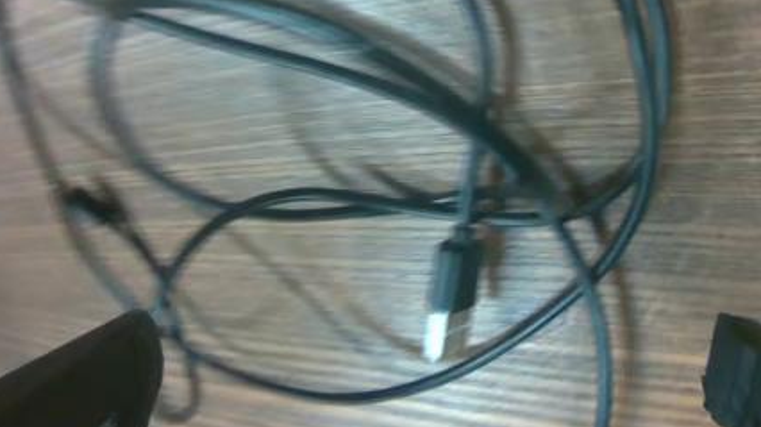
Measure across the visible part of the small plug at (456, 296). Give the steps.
Actual size ≈ 1.1 cm
Endpoints: (429, 292), (473, 299)
Apparent size = √((473 − 429)² + (299 − 292)²) = 45 px
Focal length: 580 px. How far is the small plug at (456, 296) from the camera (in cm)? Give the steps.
Depth = focal length × actual size / apparent size = 580 × 1.1 / 45 = 14.2 cm
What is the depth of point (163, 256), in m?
0.21
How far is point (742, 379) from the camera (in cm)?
8.6
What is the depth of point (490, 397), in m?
0.16
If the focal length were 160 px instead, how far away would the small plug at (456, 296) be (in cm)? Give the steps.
Depth = focal length × actual size / apparent size = 160 × 1.1 / 45 = 3.9 cm
